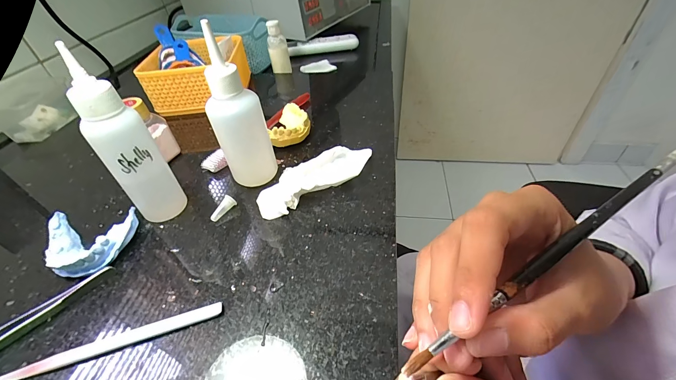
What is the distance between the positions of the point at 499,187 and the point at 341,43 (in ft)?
4.09

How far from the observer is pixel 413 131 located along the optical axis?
1.42 m

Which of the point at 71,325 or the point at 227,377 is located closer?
the point at 227,377

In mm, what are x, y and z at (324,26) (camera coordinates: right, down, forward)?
(-29, -349, 627)

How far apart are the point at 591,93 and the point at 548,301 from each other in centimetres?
144.6

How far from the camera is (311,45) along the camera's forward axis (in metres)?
0.61

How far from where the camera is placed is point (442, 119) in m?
1.34

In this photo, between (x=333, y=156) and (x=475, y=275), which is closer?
(x=475, y=275)

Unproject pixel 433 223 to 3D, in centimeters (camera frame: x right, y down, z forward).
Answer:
(38.9, 13.5, 120.3)

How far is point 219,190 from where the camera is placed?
0.30m

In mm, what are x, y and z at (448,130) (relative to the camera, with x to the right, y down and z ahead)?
(513, -276, 1376)

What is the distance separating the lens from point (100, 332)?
20.3 cm

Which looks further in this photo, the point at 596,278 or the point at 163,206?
the point at 163,206

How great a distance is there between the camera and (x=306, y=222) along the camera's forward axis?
264 mm

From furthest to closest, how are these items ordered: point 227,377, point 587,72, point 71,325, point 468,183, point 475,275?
point 468,183, point 587,72, point 71,325, point 227,377, point 475,275

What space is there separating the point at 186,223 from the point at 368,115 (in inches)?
9.96

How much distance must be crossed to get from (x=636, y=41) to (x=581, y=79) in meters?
0.17

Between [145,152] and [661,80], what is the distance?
65.56 inches

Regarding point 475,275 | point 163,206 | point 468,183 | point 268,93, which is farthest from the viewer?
point 468,183

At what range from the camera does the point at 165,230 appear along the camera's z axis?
0.881 feet

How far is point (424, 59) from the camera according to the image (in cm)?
105.5

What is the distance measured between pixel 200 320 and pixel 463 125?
1370 mm

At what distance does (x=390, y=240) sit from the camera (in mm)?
244
